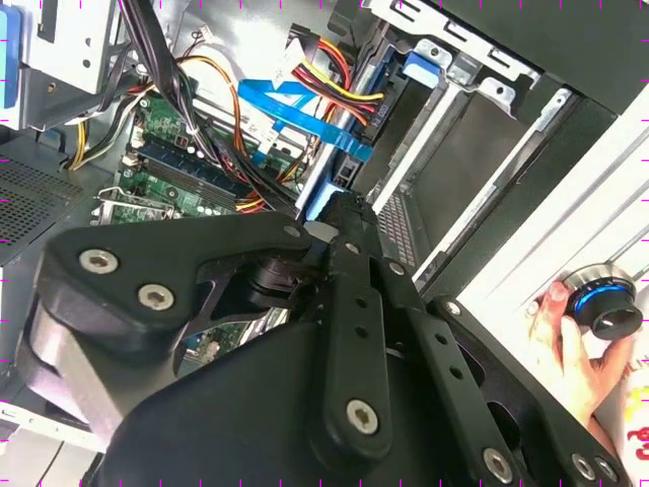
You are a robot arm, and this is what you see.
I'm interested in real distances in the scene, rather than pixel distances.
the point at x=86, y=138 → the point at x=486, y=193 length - 32.2 cm
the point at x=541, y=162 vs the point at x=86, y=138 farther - the point at x=86, y=138
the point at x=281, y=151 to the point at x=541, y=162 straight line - 20.4 cm
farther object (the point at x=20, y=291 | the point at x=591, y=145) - the point at x=20, y=291
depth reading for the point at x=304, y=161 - 30.6 cm
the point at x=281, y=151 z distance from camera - 33.4 cm
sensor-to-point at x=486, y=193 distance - 20.1 cm
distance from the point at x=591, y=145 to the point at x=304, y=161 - 18.6 cm
